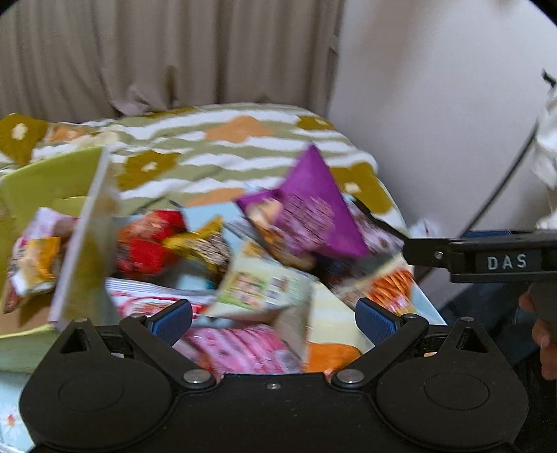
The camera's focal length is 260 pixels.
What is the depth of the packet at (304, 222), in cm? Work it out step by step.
Actual span: about 10.2 cm
Edge pixels: (268, 248), (342, 197)
Span in pixels = sqrt((342 - 268)^2 + (248 - 197)^2) = 90 px
Depth = focal length * actual span / span in pixels = 260 * 10.2 / 90 = 29.5 cm
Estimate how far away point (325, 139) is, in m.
1.006
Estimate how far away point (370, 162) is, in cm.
86.6
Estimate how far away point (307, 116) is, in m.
1.166
